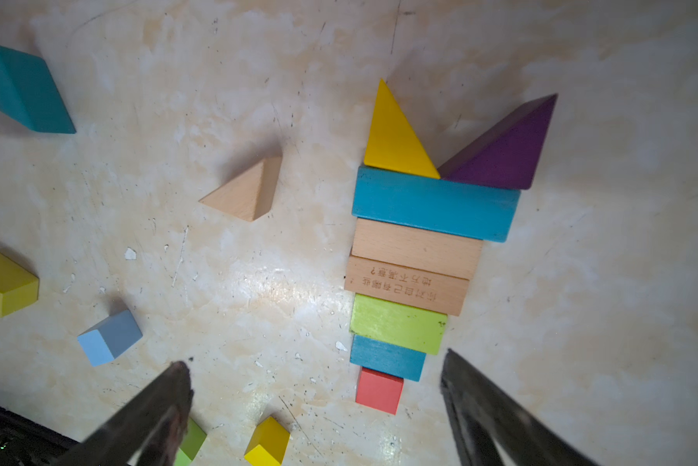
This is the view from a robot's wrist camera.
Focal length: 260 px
the red block @ <378, 386> ahead of fingertips along the gripper's axis = 60 mm
end effector aim correction toward the red block @ <378, 386> = Right: 44 mm, then down: 95 mm
